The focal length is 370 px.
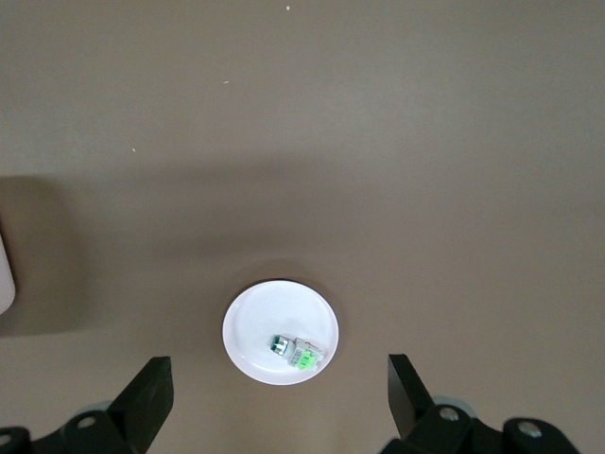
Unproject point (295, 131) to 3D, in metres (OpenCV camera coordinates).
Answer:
(-0.013, -0.140, 0.529)

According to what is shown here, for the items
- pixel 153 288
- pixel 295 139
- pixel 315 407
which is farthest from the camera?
pixel 315 407

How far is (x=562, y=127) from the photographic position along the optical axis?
52.6 cm

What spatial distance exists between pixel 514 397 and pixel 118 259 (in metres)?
0.70

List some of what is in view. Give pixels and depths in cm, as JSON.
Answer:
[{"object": "pink plate", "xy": [253, 326], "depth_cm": 59.1}]

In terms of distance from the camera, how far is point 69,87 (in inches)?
20.30

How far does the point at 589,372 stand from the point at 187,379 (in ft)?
2.25

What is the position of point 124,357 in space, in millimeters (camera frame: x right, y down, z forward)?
(-305, 219, 614)

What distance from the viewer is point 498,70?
1.668ft

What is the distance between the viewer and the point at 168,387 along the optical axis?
0.14 metres

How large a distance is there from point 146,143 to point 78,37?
16.4 centimetres

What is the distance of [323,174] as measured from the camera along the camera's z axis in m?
0.54

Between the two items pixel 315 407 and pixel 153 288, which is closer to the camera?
pixel 153 288

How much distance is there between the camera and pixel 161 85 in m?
0.52

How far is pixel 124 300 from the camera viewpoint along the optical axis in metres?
0.59

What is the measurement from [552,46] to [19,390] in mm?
999

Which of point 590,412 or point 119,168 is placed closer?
point 119,168

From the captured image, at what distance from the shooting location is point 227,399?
632 millimetres
